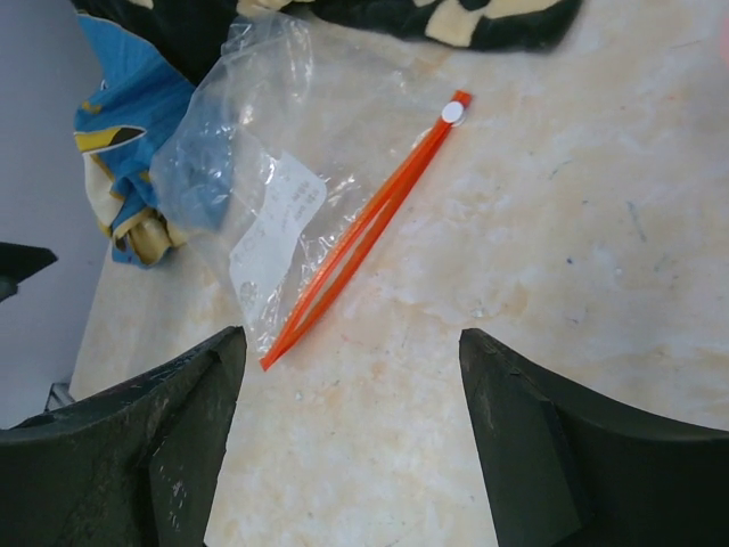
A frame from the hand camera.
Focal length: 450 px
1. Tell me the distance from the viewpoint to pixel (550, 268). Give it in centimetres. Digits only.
26.0
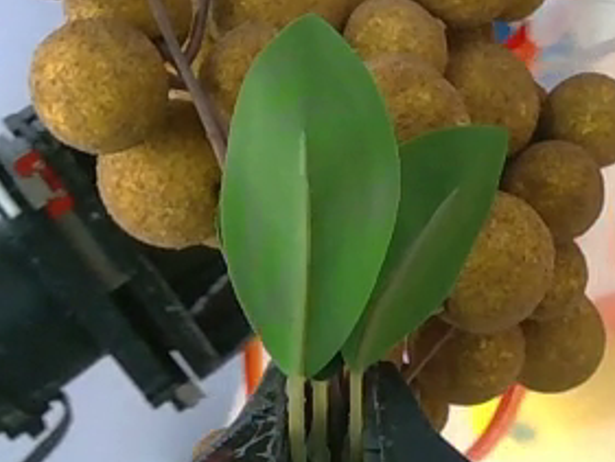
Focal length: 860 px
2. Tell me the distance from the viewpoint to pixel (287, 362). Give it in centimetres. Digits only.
12.4
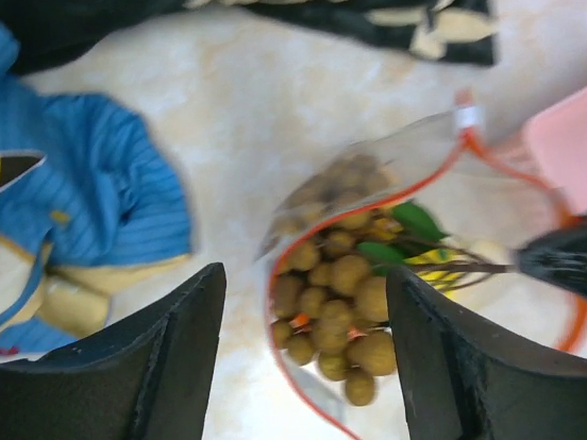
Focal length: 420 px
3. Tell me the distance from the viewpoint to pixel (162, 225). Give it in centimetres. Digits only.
37.9
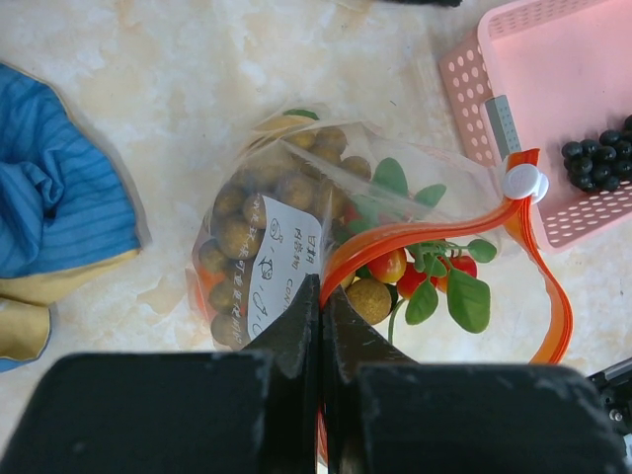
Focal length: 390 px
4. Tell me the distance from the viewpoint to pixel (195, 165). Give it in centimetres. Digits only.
33.3
